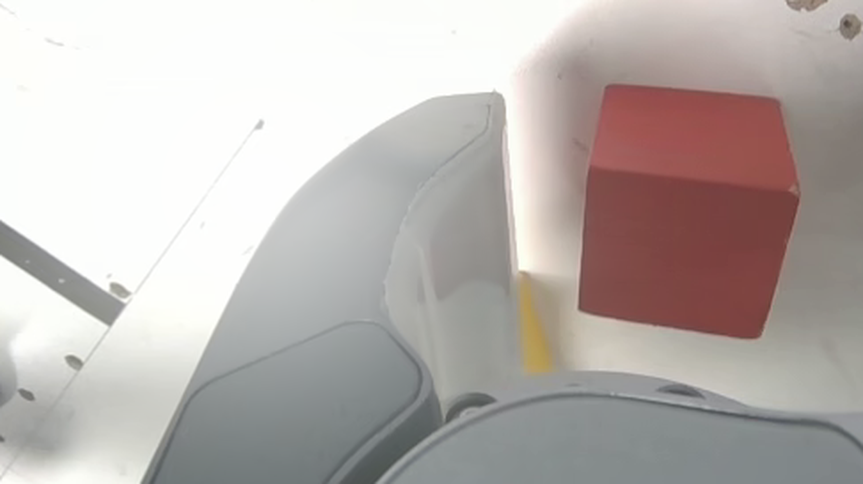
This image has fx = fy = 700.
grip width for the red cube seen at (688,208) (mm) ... 40
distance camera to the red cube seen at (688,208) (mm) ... 136
